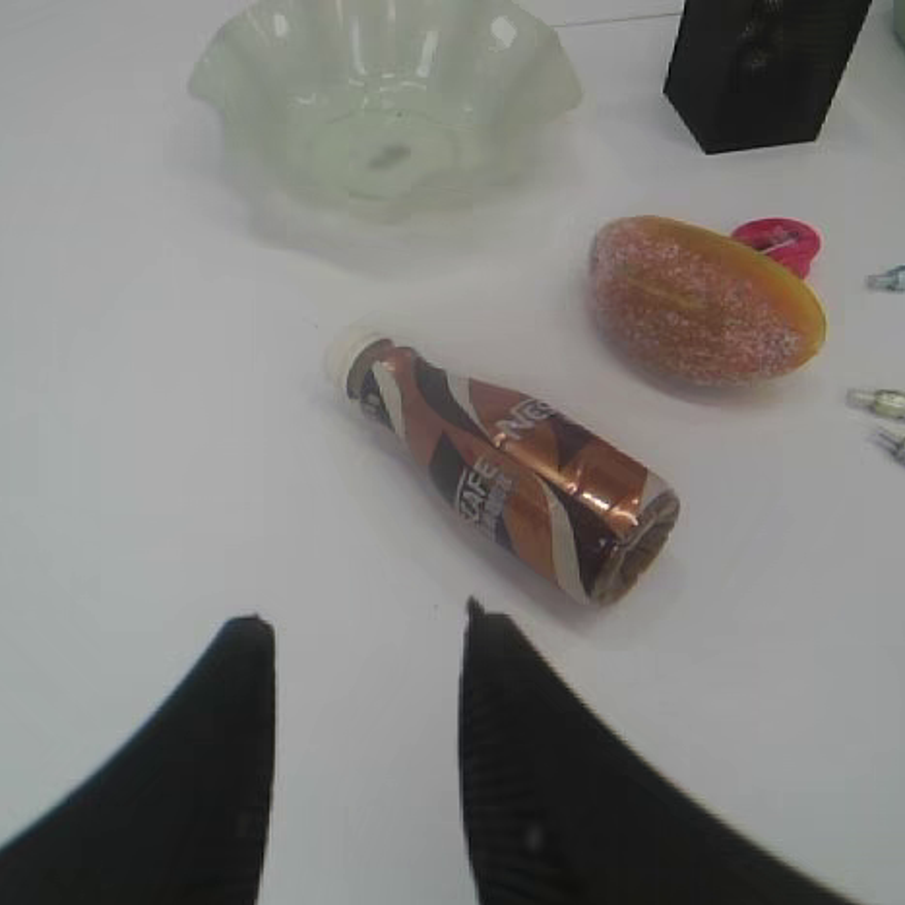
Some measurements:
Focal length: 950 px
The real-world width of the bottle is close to 0.056 metres.
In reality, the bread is 0.071 metres wide.
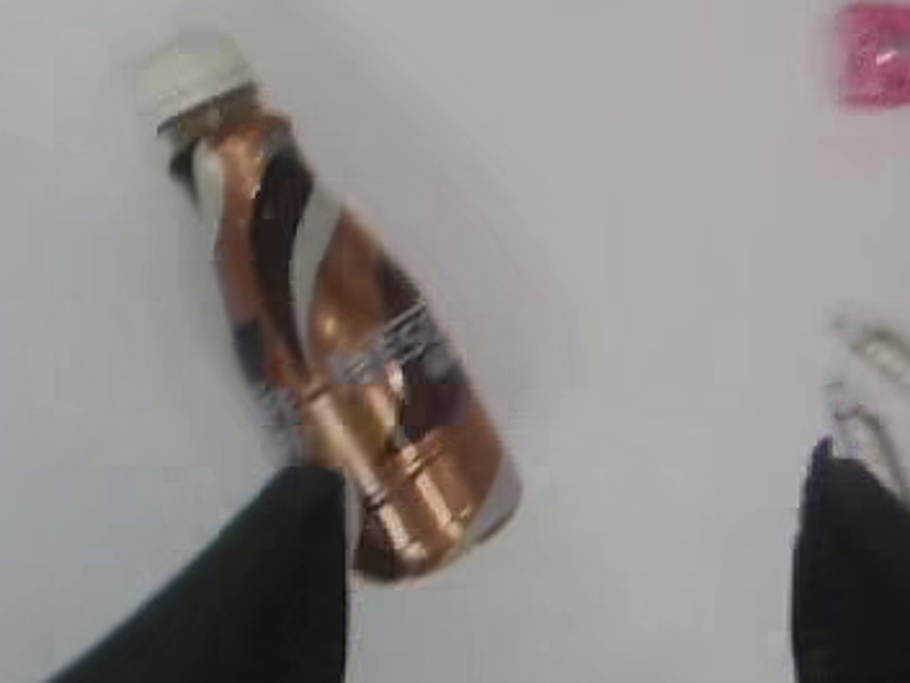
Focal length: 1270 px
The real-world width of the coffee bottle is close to 0.049 metres.
